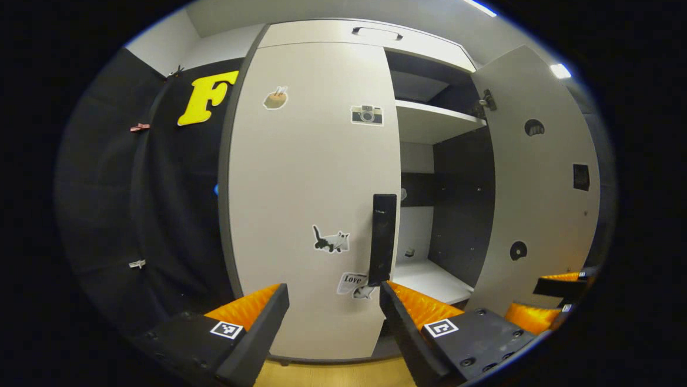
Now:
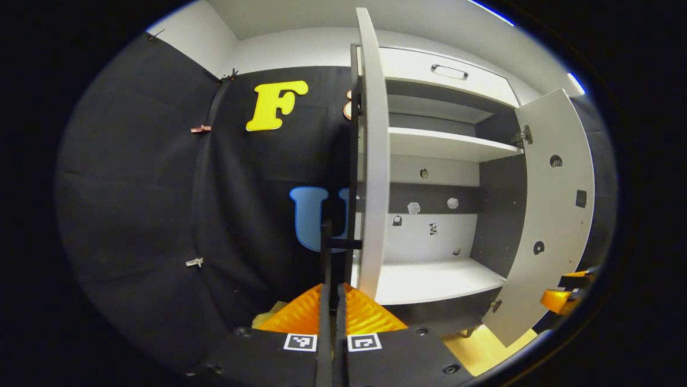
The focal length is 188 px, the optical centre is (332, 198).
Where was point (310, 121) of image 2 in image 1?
hidden
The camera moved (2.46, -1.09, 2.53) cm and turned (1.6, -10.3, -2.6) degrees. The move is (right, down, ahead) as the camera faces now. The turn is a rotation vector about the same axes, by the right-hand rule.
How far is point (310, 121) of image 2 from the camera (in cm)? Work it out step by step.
Match in image 1: hidden, so can't triangulate
Depth by eye ≈ 51.7 cm
